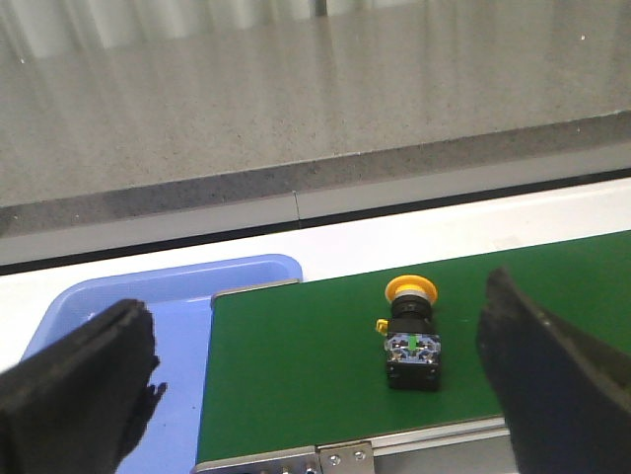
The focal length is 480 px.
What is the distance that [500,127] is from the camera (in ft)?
1.842

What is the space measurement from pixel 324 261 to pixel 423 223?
0.430ft

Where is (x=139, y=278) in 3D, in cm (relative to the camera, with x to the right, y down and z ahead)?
(-19.0, 6.8, 52.1)

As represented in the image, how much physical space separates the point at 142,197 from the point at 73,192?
80 millimetres

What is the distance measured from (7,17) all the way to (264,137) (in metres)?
0.756

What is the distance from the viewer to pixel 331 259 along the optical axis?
0.554 m

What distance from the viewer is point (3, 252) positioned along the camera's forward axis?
59.9cm

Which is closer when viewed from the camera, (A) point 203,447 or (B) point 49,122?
(A) point 203,447

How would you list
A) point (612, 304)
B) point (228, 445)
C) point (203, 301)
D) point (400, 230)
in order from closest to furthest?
1. point (228, 445)
2. point (612, 304)
3. point (203, 301)
4. point (400, 230)

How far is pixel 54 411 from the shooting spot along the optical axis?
0.070 metres

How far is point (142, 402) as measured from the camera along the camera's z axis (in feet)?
0.322

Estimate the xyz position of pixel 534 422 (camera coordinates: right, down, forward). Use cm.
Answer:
(3.8, 3.6, 8.5)

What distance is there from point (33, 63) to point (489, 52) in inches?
37.49

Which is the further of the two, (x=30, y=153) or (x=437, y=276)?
(x=30, y=153)

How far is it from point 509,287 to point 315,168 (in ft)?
1.555

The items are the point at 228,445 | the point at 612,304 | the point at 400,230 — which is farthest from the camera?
the point at 400,230

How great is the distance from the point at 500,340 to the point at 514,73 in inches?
26.88

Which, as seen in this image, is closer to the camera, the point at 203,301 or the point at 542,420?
the point at 542,420

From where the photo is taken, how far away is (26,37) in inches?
40.63

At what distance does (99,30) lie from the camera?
103.6cm

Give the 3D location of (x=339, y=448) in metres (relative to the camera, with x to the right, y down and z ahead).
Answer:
(0.015, 0.146, 0.305)

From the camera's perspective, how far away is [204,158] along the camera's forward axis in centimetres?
59.5

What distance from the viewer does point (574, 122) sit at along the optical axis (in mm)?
549
